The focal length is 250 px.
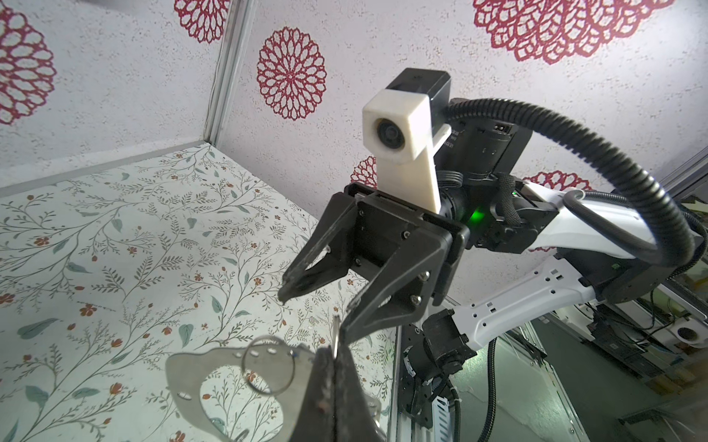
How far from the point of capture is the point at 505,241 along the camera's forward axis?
9.54 inches

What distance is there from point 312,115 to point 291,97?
0.239ft

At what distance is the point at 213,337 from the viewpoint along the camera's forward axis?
387mm

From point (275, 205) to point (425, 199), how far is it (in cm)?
56.2

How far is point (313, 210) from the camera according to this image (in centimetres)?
82.5

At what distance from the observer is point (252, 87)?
721mm

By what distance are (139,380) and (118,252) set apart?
0.660ft

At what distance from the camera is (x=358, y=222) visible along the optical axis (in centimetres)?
20.4

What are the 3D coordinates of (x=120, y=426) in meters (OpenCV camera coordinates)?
(-0.238, 0.220, 0.277)

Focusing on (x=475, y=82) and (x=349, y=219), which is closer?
(x=349, y=219)

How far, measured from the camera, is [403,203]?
197 millimetres

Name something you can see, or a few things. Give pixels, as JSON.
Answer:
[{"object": "hoop", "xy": [292, 376]}]

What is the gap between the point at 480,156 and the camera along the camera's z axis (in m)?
0.20

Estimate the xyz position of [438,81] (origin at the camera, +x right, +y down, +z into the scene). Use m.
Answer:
(0.057, -0.068, 0.132)

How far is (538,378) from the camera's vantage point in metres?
0.74

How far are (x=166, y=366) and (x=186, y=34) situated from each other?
0.63 meters

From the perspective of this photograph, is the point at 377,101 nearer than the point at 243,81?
Yes

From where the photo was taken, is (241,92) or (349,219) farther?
(241,92)
